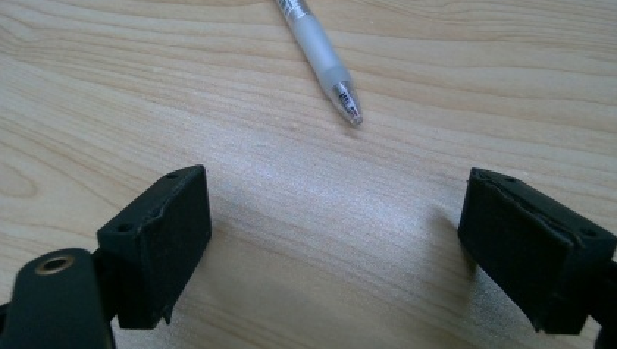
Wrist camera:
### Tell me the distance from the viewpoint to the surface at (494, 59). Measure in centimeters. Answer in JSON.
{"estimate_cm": 13.7}

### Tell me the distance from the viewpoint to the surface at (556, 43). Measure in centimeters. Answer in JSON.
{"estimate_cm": 14.2}

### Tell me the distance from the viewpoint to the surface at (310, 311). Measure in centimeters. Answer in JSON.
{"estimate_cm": 9.2}

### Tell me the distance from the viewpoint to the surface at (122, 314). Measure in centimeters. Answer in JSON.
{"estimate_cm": 6.4}

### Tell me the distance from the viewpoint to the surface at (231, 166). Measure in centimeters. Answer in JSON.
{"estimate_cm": 11.3}

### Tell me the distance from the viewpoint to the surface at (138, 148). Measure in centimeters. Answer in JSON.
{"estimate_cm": 11.6}

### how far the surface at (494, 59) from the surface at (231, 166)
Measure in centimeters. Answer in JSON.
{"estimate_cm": 12.0}

